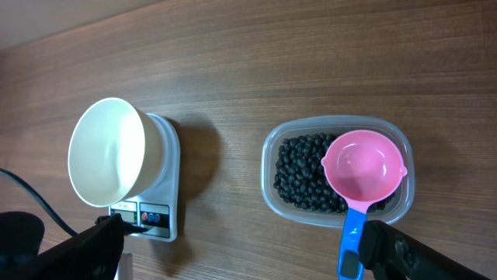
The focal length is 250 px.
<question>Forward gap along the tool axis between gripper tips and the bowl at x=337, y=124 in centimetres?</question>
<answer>The bowl at x=337, y=124: 19.7 centimetres.</answer>
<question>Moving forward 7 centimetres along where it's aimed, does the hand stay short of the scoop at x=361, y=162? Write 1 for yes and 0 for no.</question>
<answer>1</answer>
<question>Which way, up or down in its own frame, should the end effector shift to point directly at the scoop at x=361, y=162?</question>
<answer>It's down in the gripper's frame.</answer>
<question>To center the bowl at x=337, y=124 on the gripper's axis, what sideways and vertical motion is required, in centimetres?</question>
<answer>Shift 10.3 centimetres right and 3.3 centimetres down.</answer>
